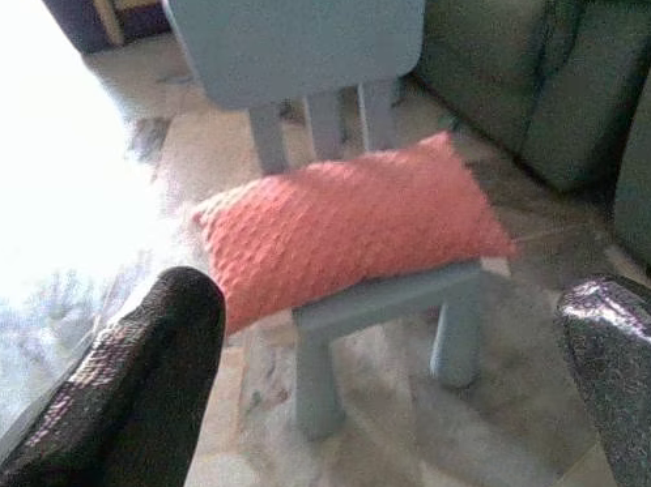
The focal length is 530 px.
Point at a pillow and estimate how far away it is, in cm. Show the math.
Position in the image: (292, 238)
Edge pixels: (210, 265), (480, 190)
Apparent size = √((480 − 210)² + (265 − 190)²) = 280 px
True size ≈ 40.7 cm
Distance = focal length × true size / apparent size = 530 × 40.7 / 280 = 77.0 cm
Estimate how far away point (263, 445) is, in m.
0.93
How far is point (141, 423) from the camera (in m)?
0.07
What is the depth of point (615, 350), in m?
0.08
